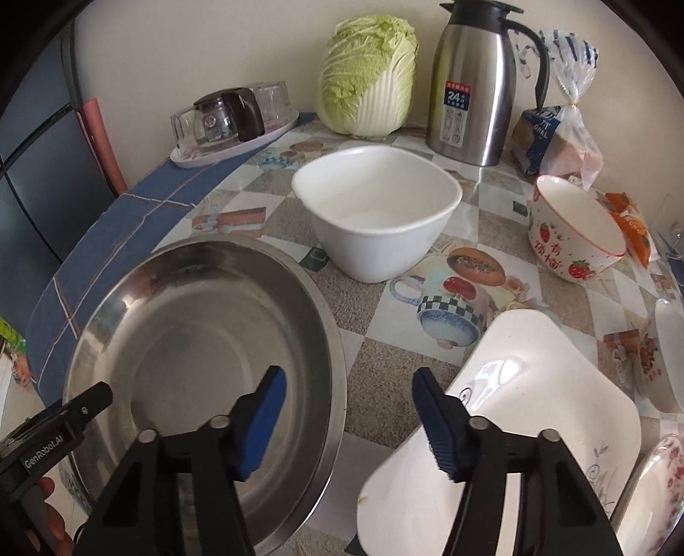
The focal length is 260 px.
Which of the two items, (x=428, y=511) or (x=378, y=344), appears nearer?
(x=428, y=511)

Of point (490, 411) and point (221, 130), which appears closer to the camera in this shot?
point (490, 411)

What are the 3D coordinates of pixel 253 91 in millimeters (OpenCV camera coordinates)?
(-178, -399, 355)

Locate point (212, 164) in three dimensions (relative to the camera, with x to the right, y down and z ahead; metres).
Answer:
(-0.216, -0.219, 0.340)

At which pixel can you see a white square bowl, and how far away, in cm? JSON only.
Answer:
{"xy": [376, 214], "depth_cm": 22.9}

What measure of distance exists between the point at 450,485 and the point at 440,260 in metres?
0.164

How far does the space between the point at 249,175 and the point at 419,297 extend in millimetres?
268

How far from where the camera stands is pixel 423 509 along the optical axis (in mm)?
94

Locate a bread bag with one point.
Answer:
(560, 128)

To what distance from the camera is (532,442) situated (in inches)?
2.49

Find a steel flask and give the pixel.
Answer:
(475,81)

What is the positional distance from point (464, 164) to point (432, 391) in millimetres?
338

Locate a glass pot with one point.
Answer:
[231, 124]

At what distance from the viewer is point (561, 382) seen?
0.403 ft

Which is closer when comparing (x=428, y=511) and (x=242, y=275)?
(x=428, y=511)

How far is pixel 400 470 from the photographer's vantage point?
0.099 meters

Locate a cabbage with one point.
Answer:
[368, 73]

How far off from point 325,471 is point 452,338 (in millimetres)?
115

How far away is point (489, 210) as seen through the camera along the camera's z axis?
24.2 centimetres

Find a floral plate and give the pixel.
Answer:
(658, 483)

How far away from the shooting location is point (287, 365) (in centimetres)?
15.8

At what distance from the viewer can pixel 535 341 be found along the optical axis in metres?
0.131

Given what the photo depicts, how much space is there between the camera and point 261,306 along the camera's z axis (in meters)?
0.183
